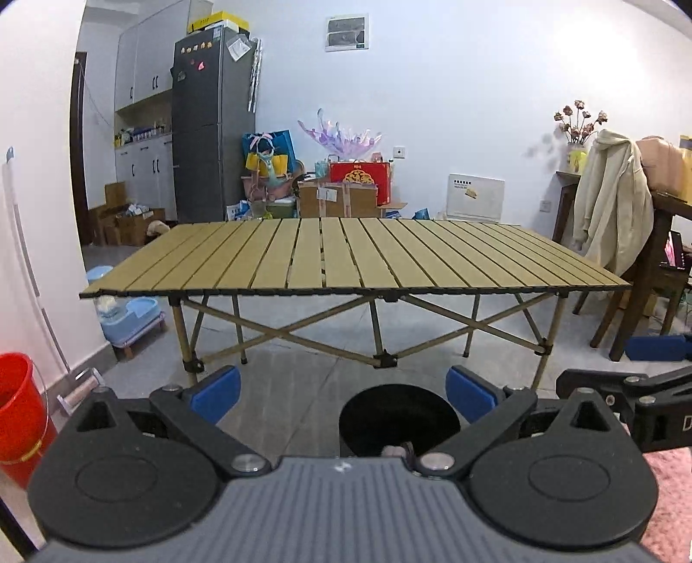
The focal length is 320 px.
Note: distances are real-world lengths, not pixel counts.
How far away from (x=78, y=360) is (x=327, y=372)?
0.932m

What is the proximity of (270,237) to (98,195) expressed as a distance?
3.282 meters

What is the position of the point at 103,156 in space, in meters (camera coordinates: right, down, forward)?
(-2.668, -1.464, 2.606)

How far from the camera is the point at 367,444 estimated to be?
2.195ft

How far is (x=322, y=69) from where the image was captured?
2.190 m

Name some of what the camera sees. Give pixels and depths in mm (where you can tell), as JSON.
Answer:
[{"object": "red bucket", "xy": [17, 412]}, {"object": "black round trash bin", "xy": [399, 418], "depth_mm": 652}, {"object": "cream hoodie", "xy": [614, 204], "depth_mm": 922}, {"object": "grey fridge", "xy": [212, 134], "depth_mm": 2100}, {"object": "slatted tan folding table", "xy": [355, 256], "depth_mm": 653}]

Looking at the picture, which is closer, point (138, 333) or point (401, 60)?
point (138, 333)

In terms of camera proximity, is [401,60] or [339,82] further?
[339,82]

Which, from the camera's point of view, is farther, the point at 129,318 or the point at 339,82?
the point at 339,82

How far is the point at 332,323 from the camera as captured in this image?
140.0 cm

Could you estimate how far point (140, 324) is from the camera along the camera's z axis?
1.137 meters

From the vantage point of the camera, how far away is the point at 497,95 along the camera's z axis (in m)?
1.905

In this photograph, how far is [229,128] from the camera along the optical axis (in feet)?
7.118

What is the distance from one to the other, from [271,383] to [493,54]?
2600 mm

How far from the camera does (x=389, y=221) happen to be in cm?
97.5

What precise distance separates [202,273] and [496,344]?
1156 mm

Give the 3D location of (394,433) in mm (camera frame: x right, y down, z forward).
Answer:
(110, 321, 670)

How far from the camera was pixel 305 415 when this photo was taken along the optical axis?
35.15 inches
